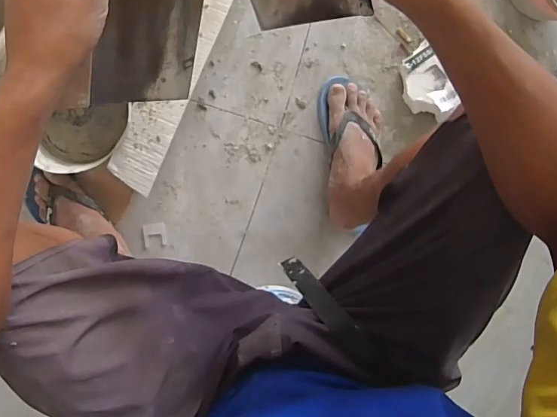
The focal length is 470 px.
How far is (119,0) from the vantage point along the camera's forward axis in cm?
28.0

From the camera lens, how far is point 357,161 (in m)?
0.71

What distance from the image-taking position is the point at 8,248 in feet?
0.86

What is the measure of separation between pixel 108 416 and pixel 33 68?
12.02 inches

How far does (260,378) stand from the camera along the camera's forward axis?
0.42m

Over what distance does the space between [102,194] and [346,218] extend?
393 mm

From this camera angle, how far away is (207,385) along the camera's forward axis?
1.475 ft

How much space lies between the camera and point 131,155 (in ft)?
2.21

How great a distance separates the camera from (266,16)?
333 mm

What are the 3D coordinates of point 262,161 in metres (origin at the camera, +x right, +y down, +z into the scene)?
(-0.026, -0.077, 0.762)

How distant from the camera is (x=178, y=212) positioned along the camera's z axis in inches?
29.53

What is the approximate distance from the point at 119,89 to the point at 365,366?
0.36 m

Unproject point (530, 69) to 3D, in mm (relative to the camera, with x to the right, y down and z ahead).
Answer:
(172, -80, 265)

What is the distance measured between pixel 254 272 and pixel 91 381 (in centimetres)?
44.4

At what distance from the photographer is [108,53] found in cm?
30.4

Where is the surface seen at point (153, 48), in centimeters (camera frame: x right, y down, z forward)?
(-9.1, -11.9, 32.1)
